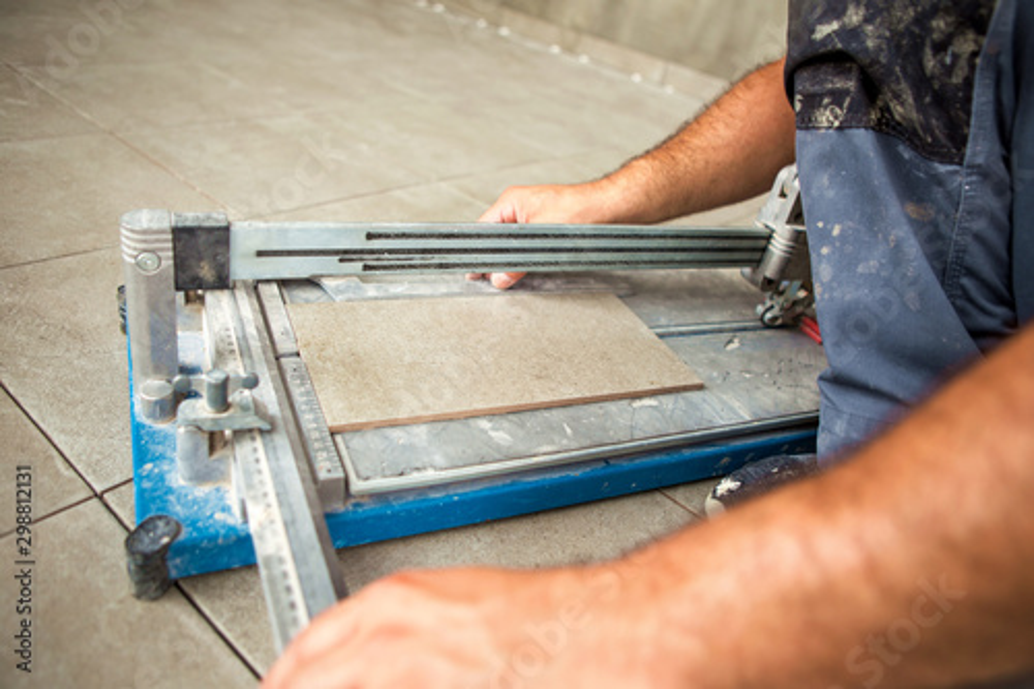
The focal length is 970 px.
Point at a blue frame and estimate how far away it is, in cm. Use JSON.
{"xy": [418, 507], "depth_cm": 72.2}
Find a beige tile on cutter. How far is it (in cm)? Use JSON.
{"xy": [480, 356], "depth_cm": 83.9}
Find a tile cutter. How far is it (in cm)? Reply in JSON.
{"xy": [276, 429], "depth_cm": 69.2}
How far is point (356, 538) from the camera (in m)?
0.71
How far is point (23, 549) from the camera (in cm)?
67.3
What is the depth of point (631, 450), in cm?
79.6
